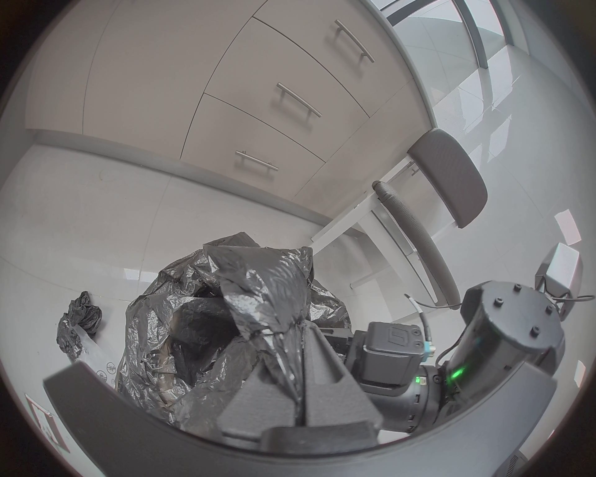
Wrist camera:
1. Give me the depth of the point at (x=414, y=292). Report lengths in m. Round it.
0.32 meters.
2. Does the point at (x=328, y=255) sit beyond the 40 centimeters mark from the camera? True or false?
True.
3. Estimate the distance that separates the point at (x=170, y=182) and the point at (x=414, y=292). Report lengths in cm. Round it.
81 centimeters.
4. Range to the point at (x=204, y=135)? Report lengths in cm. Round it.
37 centimeters.
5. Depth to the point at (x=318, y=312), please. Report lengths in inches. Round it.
8 inches.
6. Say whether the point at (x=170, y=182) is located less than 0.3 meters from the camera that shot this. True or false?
False.
